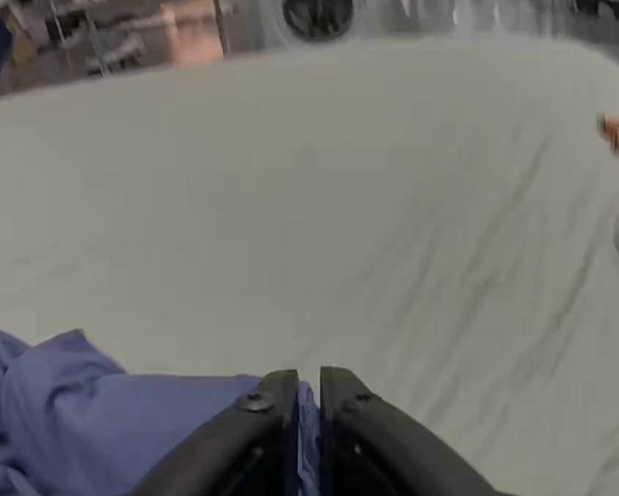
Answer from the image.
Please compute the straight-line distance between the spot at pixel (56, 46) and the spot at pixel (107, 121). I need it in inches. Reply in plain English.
Approximately 237.9 inches.
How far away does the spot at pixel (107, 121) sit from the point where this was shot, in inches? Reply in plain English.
I'd estimate 29.4 inches.
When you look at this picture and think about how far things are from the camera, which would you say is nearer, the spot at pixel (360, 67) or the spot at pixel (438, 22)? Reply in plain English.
I'd say the spot at pixel (360, 67).
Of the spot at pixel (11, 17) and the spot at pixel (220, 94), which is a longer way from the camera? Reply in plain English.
I think the spot at pixel (11, 17).
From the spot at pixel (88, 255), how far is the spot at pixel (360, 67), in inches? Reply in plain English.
Around 24.8 inches, point to point.
